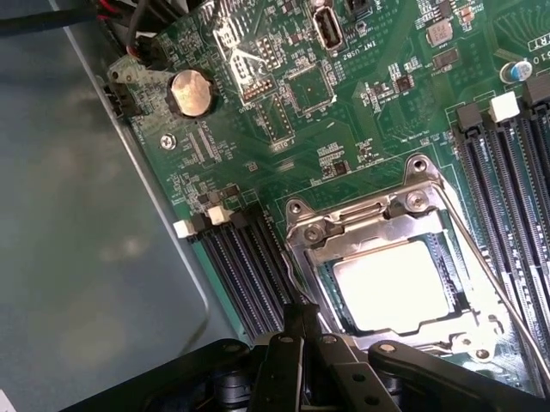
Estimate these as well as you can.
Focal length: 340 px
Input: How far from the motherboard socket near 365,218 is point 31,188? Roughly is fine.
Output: approx. 13 centimetres
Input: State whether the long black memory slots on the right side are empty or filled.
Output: The memory slots on the right appear to be empty.
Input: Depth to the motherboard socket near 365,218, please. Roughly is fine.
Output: approx. 15 centimetres
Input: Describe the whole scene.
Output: A green circuit board sits in a grey metal case, with a shiny processor held in a metal frame and long black memory slots on either side of it. A round silver coin battery and various small components are near the top of the board. A black gripper reaches in from the bottom edge.
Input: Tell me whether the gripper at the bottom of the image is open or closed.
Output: The gripper looks closed, with its black fingers brought together.
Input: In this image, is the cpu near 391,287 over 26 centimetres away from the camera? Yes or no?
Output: no
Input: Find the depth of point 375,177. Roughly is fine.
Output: approx. 15 centimetres
